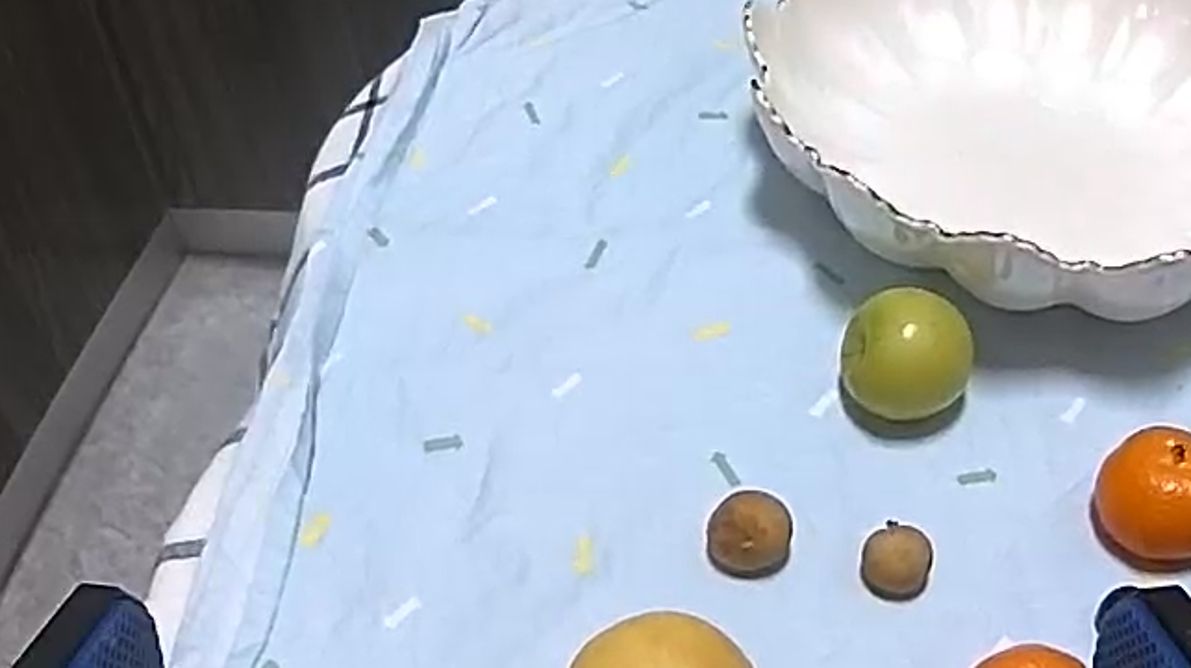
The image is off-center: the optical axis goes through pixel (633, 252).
> Suppose the camera sits at the origin with axes x right, y down, z forward. Where, in cm, is the green apple?
(9.5, 3.0, 38.5)
